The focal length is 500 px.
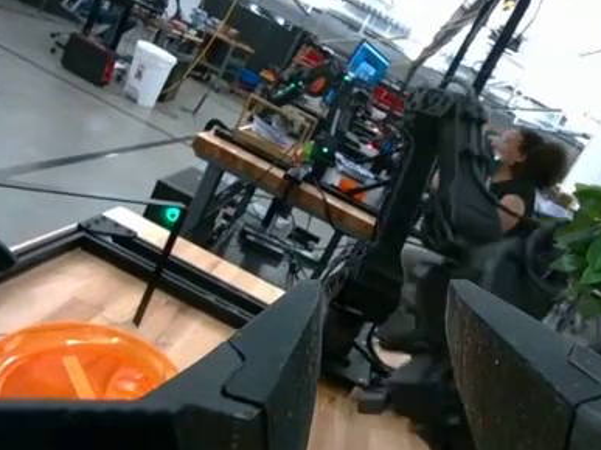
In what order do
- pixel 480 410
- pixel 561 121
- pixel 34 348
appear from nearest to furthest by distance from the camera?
pixel 480 410 → pixel 34 348 → pixel 561 121

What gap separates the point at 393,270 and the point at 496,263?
0.798 feet

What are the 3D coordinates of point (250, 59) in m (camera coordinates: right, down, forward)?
(-0.460, -1.570, 4.790)

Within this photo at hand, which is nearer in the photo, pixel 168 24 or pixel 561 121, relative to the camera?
pixel 561 121

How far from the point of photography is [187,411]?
0.037m

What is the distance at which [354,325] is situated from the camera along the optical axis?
68.0cm

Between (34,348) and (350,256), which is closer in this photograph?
(34,348)

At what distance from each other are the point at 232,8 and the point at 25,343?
15.731 feet

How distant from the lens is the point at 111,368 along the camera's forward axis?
446mm

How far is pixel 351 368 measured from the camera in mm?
676

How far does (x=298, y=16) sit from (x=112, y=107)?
75.16 inches

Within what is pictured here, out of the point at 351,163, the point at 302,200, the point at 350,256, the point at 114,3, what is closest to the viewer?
the point at 350,256

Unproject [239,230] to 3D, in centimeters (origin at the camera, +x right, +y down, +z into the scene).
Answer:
(-33.3, 2.9, 288.8)

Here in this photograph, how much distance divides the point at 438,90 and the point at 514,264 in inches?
11.52

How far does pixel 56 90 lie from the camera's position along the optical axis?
443.7 cm

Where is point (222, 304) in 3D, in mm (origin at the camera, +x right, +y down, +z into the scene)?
(-104, 108, 699)

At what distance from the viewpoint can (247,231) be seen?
292.2 centimetres

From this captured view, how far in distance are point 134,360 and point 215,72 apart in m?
4.727

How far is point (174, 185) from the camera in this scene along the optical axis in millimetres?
2300

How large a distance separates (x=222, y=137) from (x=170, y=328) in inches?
50.08

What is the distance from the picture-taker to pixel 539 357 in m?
0.068

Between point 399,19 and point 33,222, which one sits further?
point 399,19

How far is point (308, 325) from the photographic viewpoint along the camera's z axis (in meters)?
0.083
